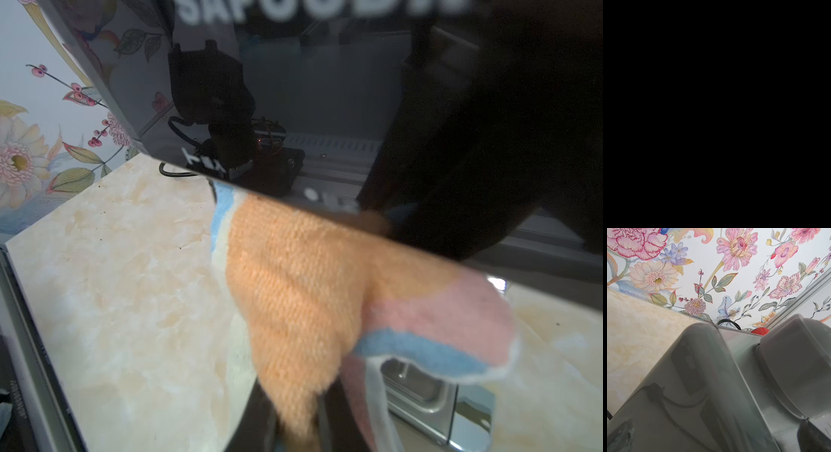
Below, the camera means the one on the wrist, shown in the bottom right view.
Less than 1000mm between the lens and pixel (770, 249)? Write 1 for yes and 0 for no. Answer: 1
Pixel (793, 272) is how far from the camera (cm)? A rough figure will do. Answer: 71
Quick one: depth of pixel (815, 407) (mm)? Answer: 123
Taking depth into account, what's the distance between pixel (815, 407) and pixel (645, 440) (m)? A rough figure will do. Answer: 0.14
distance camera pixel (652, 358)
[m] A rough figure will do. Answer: 0.41
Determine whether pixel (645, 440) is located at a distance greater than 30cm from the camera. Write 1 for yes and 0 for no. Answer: 0
